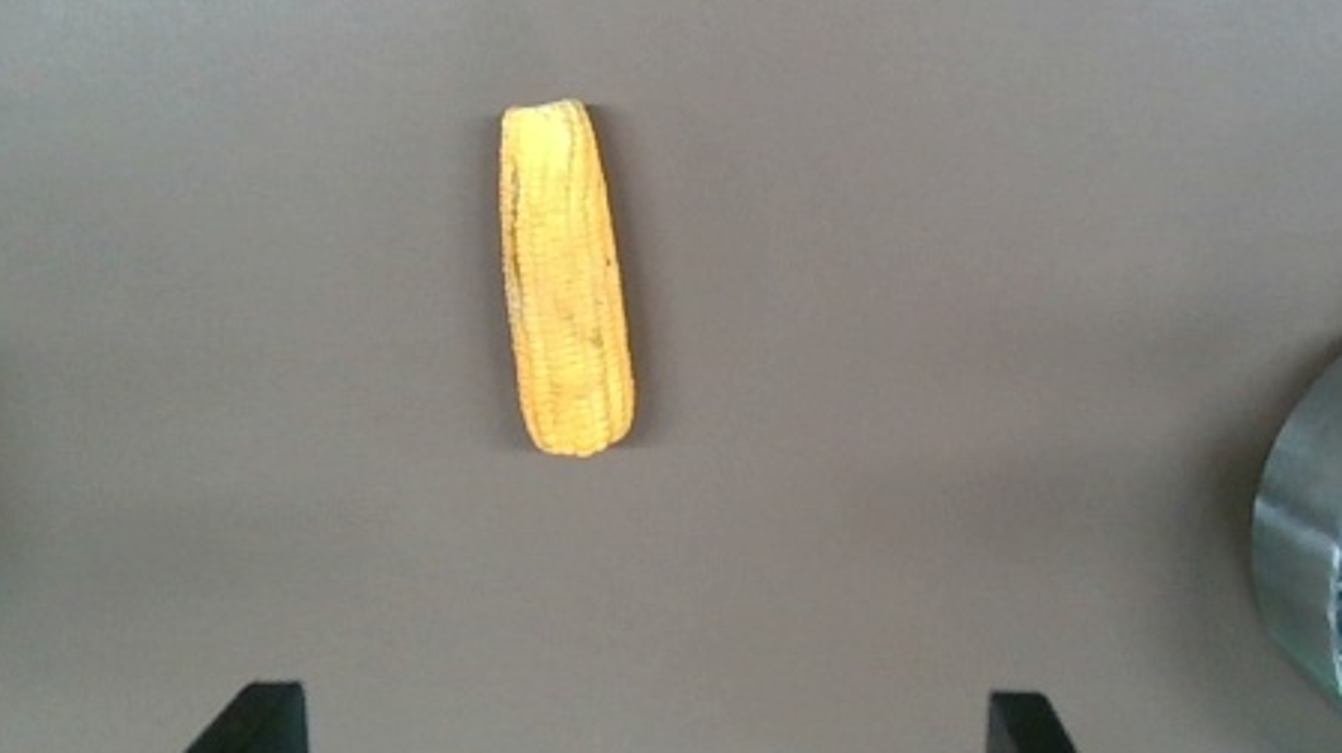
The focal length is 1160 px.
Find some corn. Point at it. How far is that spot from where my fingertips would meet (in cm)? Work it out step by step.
Where the fingertips would meet: at (657, 718), depth ≈ 16.4 cm
Corn: at (557, 219), depth ≈ 48.9 cm
Ahead = object depth − fingertip depth = 48.9 − 16.4 = 32.5 cm
Right of the fingertips ≈ -6.4 cm
Down from the fingertips ≈ -9.3 cm
Distance = √(ahead² + right² + down²) = √(32.5² + (-6.4)² + (-9.3)²) = 34.4 cm
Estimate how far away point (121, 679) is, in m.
0.57
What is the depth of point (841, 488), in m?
0.56
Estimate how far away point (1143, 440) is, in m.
0.56
